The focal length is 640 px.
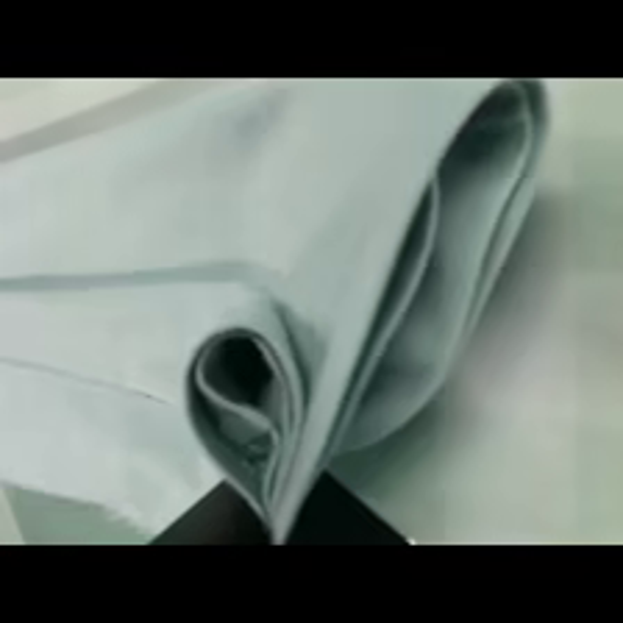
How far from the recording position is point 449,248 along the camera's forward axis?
0.568 ft

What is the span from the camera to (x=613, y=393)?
0.169 metres

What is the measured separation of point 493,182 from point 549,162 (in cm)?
1.4

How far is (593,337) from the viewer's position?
168 mm

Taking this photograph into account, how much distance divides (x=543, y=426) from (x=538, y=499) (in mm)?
24

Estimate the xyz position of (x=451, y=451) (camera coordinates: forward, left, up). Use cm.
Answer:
(20.3, -5.8, -3.4)

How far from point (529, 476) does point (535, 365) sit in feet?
0.117

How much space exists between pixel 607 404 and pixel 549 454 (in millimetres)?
24

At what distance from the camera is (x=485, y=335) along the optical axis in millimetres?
186

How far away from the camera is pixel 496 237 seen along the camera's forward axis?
0.171 meters

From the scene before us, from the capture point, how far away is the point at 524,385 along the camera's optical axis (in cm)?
18.5

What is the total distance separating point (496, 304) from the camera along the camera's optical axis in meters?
0.182

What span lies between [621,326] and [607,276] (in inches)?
0.53

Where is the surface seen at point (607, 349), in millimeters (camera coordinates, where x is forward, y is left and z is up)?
(167, -88, -1)

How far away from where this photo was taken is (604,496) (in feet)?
0.586

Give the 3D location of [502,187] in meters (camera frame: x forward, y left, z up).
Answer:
(0.165, -0.060, 0.041)

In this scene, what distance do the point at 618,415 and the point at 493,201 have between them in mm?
66

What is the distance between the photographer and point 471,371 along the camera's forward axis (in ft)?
0.626
